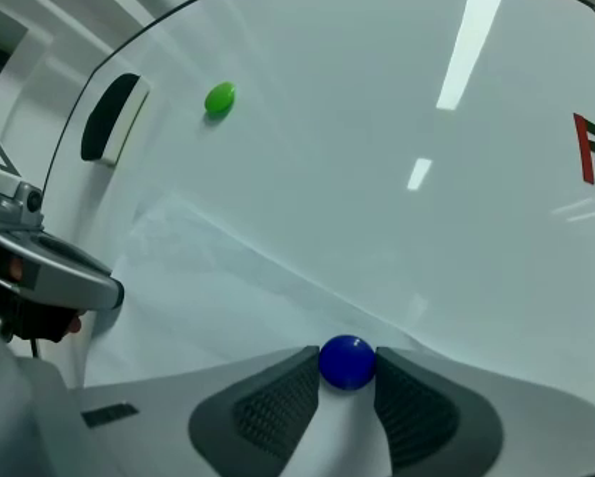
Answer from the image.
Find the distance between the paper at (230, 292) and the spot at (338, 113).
Around 5.3 inches.
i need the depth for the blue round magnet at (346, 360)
Around 4.1 inches.
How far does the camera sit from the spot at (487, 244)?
Around 3.3 inches.
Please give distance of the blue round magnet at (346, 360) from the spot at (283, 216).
Around 3.5 inches.
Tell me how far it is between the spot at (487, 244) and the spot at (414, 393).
Around 3.2 inches.
